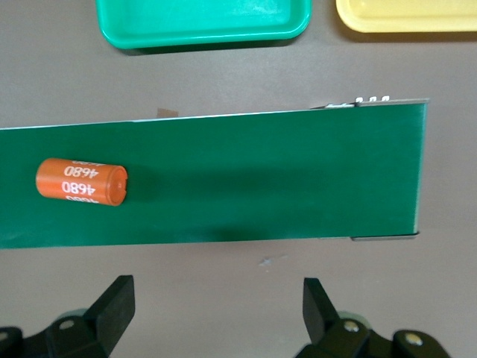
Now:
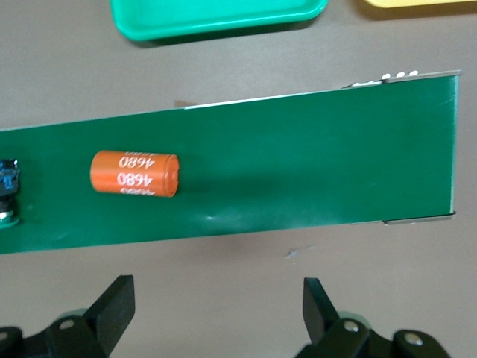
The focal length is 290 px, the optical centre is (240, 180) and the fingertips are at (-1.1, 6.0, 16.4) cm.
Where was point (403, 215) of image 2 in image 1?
[369, 233]
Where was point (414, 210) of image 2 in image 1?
[380, 229]
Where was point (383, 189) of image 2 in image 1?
[350, 208]
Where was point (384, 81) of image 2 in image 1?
[357, 105]
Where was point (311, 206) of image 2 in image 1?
[276, 221]
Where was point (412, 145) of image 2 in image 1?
[380, 168]
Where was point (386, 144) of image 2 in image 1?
[354, 165]
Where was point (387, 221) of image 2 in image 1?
[354, 238]
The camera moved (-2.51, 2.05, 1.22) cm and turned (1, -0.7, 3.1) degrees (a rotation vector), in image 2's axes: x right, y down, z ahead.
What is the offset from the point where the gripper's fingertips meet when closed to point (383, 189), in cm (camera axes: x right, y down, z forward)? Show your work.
Match in image 1: (350, 208)
Lens distortion: small
With the camera's turn undone = (350, 208) rotated by (-1, 0.7, -3.1) degrees = (356, 207)
Parallax in x = 356 − 383 = -27 px
Pixels from centre = 356 − 240 = 116 px
Depth = (focal length × move right − pixels from centre × move ahead) ÷ parallax = (290 × (-2.51) − 116 × 1.22) ÷ (-27) = (-727.9 − 141.52) ÷ (-27) = -869.42 ÷ (-27) = 32.2 cm
Right of the camera ≈ 16.0 cm
Down from the camera ≈ 1.1 cm
From the fingertips = (right, down, depth) − fingertips = (16.0, 1.1, 32.2) − (-1.1, 6.0, 16.4) = (17.1, -4.9, 15.8) cm
Would the fingertips close on that exact spot? no
